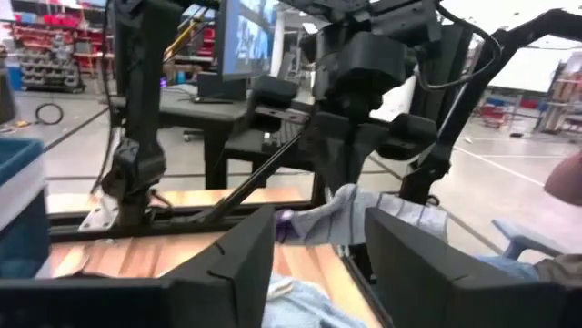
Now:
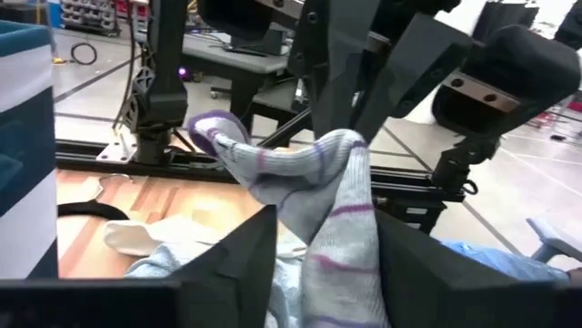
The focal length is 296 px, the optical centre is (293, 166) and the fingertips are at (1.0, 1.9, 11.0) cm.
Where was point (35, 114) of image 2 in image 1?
[35, 213]
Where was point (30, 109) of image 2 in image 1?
[30, 210]
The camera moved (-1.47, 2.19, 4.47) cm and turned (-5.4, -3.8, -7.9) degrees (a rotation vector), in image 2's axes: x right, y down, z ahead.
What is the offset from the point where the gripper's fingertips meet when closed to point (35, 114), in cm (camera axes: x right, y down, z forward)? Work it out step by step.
In image 1: (35, 213)
Lens distortion: small
Corrected for the turn = (35, 213) rotated by (5.4, 3.8, 7.9) degrees = (67, 151)
Shift in y = 151 - 114 = 37 px
Pixels from centre = 151 - 166 = -15 px
Depth = (focal length * move down - pixels from centre * move ahead) / shift = (296 * 2.19 - (-15) * 4.47) / 37 = (648.24 - (-67.05)) / 37 = 715.29 / 37 = 19.3 cm
Right of the camera: about -17.1 cm
Down from the camera: about -3.5 cm
From the fingertips = (right, down, depth) - fingertips = (-17.1, -3.5, 19.3) - (1.0, 1.9, 11.0) = (-18.1, -5.4, 8.3) cm
Would the fingertips close on that exact spot? no
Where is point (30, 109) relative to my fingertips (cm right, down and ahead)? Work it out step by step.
In image 1: (30, 210)
Lens distortion: small
Corrected for the turn = (30, 210) rotated by (5.4, 3.8, 7.9) degrees = (63, 147)
Shift in y = 147 - 109 = 38 px
Pixels from centre = 147 - 166 = -19 px
Depth = (focal length * move down - pixels from centre * move ahead) / shift = (296 * 2.19 - (-19) * 4.47) / 38 = (648.24 - (-84.93)) / 38 = 733.17 / 38 = 19.3 cm
Right of the camera: about -17.4 cm
Down from the camera: about -3.8 cm
From the fingertips = (right, down, depth) - fingertips = (-17.4, -3.8, 19.3) - (1.0, 1.9, 11.0) = (-18.4, -5.7, 8.3) cm
Would the fingertips close on that exact spot? no
